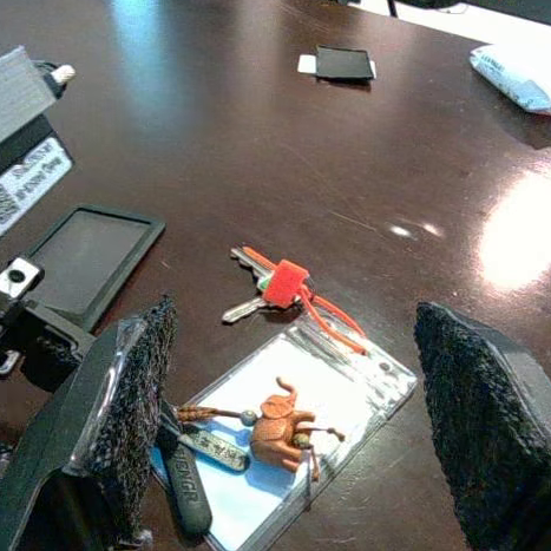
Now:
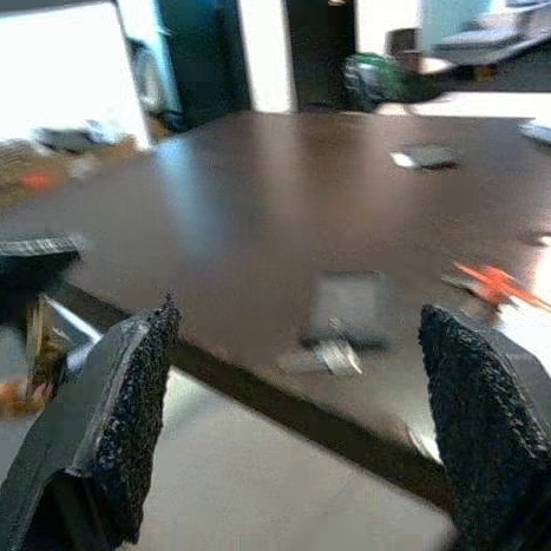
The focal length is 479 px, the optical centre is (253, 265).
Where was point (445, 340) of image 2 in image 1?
on the gripper
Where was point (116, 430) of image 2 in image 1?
on the gripper
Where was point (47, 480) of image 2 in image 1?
on the gripper
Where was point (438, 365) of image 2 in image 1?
on the gripper
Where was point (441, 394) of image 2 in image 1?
on the gripper
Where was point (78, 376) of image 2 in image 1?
on the gripper
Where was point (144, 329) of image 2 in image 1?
on the gripper
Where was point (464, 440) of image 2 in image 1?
on the gripper
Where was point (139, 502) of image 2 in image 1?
on the gripper
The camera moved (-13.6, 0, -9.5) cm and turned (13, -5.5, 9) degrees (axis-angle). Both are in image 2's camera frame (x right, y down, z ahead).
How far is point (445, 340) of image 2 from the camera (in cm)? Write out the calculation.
Match in image 1: it moves with the camera, so can't triangulate
Depth by eye ≈ 10.0 cm
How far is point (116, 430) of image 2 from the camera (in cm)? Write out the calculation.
Match in image 1: it moves with the camera, so can't triangulate
Depth by eye ≈ 7.4 cm
